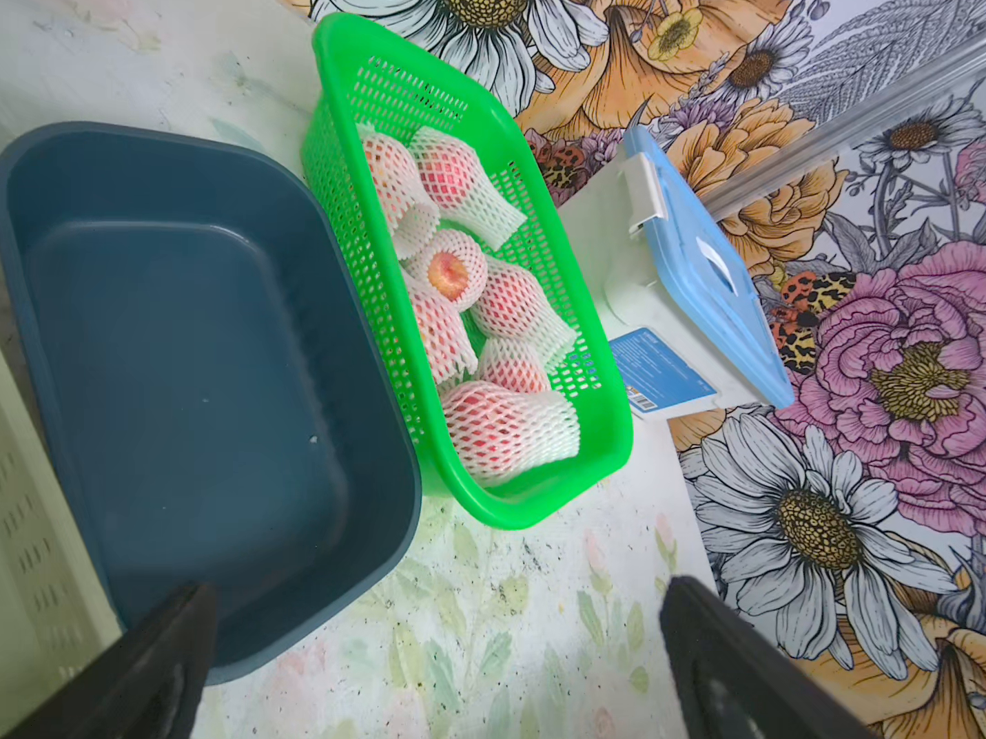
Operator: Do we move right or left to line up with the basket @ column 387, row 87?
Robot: left
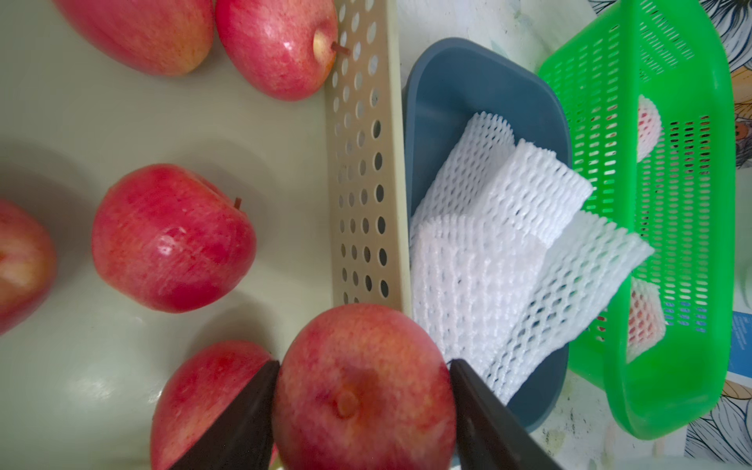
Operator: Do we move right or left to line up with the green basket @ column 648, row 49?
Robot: right
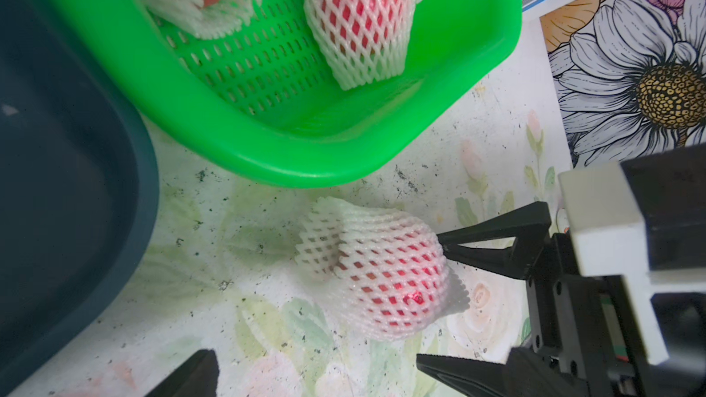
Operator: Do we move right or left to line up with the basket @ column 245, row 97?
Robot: left
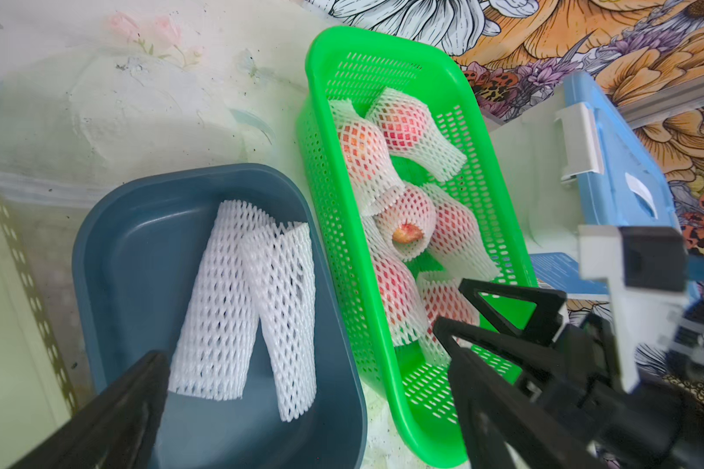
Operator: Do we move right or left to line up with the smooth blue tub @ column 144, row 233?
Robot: left
